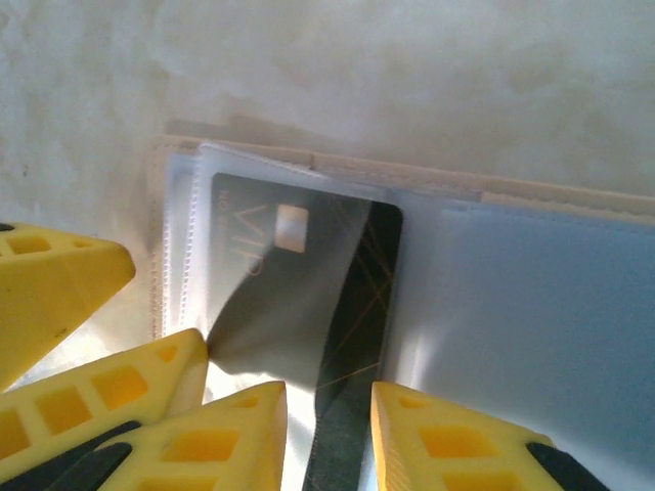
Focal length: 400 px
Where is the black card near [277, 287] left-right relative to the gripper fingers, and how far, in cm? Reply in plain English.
The lateral shift required before the jaws line up with the black card near [277, 287] is 1.4 centimetres to the left.
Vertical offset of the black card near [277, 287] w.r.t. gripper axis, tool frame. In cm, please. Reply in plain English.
According to the wrist camera, the black card near [277, 287] sits relative to the claw's center line at 1.5 centimetres up.
